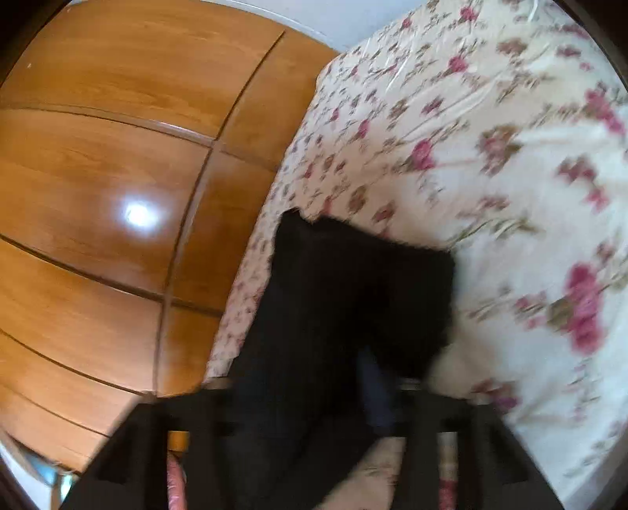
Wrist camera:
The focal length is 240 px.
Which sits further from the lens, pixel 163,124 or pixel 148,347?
pixel 148,347
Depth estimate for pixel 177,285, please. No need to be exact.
approx. 52 cm
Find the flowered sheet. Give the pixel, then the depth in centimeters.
490,176, 8 cm
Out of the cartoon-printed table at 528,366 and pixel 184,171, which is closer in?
There isn't a cartoon-printed table in this view.
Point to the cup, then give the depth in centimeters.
I can't spot any cup.
